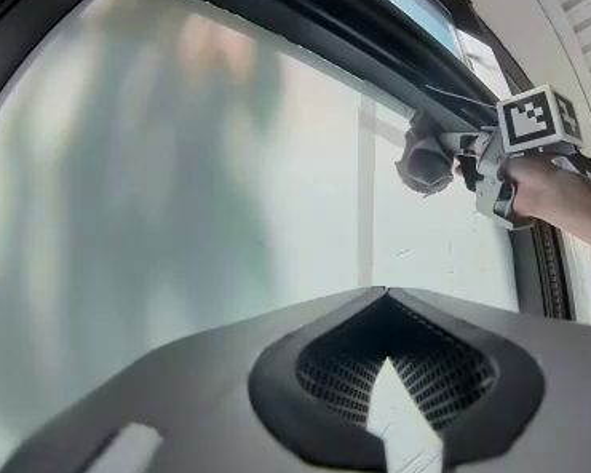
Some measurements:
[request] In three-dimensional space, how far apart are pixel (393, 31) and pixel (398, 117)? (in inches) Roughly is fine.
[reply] I'd say 5 inches.
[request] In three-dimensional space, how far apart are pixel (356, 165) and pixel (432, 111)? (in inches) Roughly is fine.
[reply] I'd say 8 inches.
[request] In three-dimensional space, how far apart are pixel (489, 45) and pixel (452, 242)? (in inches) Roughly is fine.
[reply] I'd say 30 inches.
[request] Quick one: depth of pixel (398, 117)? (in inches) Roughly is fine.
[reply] Looks like 13 inches.
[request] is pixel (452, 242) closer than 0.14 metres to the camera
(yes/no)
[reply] no
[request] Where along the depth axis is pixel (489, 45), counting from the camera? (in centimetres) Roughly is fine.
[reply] 46 centimetres, roughly.
